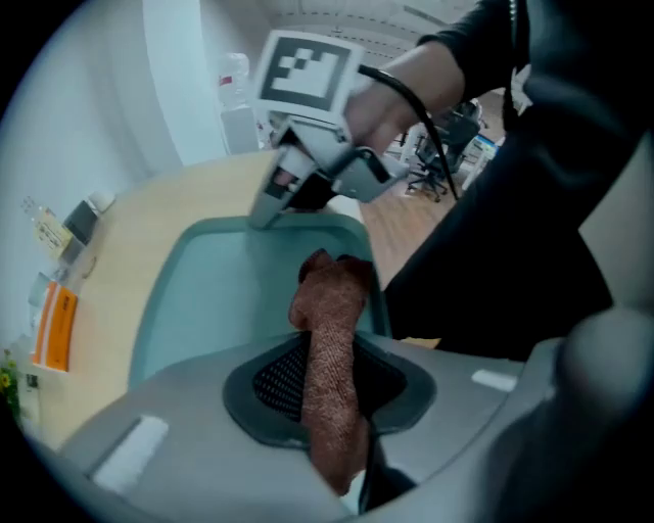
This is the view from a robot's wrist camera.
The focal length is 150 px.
(1) Is the point at (x=385, y=237) set back farther from the camera than the point at (x=284, y=292)? Return a boolean.
Solution: true
(2) I'd like the distance from the camera to the point at (x=450, y=151). Round it.
Solution: 49 inches
(3) Work out how far the point at (x=250, y=163) is from the camera's viewpoint. Round it.
Solution: 12 inches
(4) i need the depth for the point at (x=216, y=277)
Round it.
Solution: 6 inches
(5) How distant is the point at (x=450, y=151) from the point at (x=250, y=163)? Round it.
Solution: 82 inches
(6) The point at (x=267, y=322): less than 2.1 inches from camera? Return a boolean.
Solution: false
